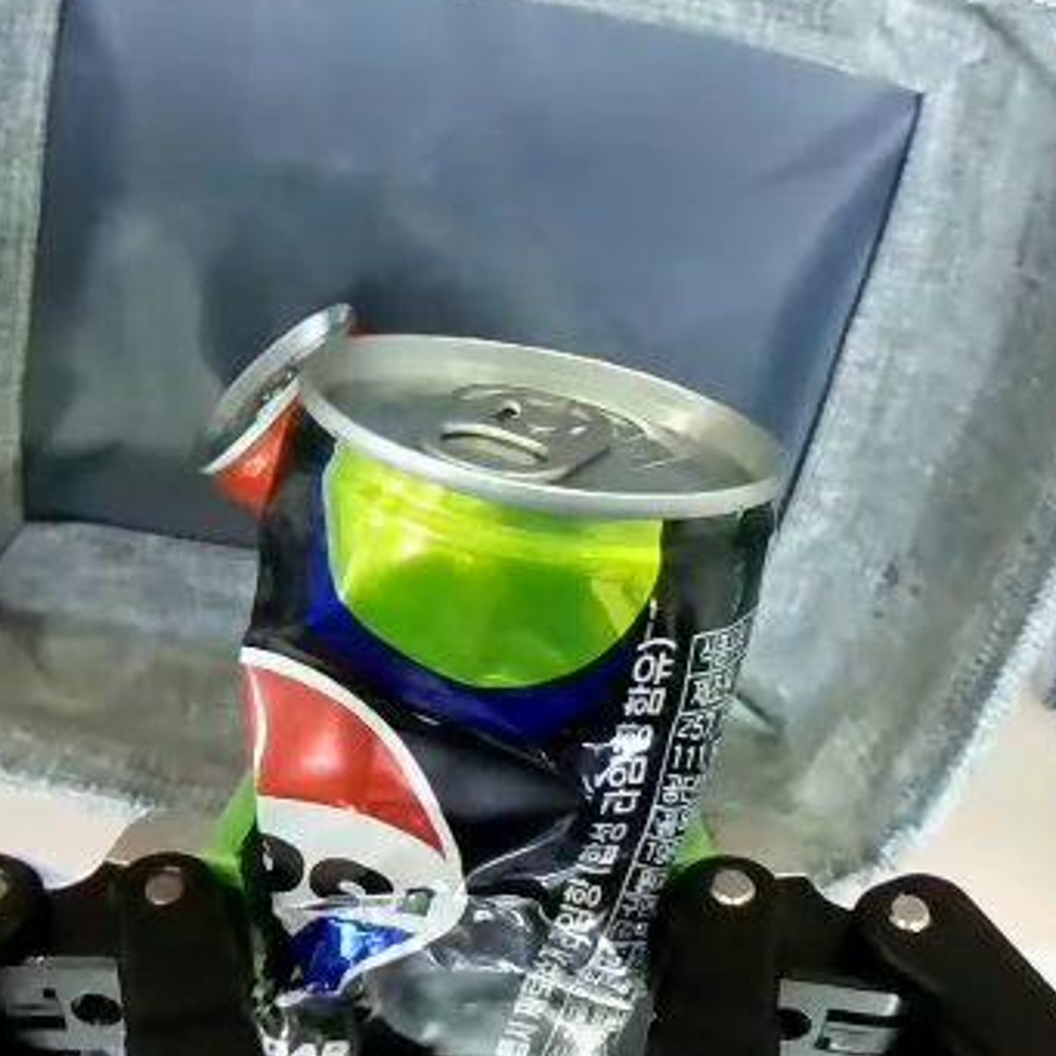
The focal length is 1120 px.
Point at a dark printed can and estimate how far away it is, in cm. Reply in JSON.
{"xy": [515, 537], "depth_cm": 11.4}
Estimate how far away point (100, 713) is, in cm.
29.6
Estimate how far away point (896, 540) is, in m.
0.286
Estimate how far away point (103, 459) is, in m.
0.302
